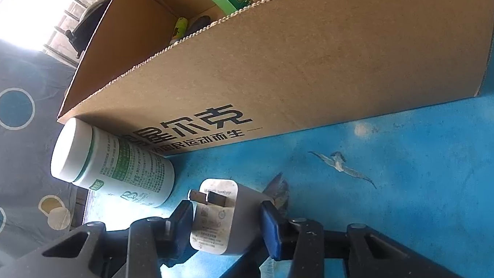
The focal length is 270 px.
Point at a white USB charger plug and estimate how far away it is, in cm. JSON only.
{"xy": [217, 219], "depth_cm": 12.9}
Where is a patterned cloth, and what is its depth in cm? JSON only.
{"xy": [2, 147], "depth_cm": 95.9}
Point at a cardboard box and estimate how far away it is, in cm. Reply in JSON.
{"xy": [293, 59], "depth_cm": 12.3}
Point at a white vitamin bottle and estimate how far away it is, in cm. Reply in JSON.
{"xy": [111, 164], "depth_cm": 20.7}
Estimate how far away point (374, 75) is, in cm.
12.5
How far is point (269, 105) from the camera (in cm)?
16.6
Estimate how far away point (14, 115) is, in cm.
103.2
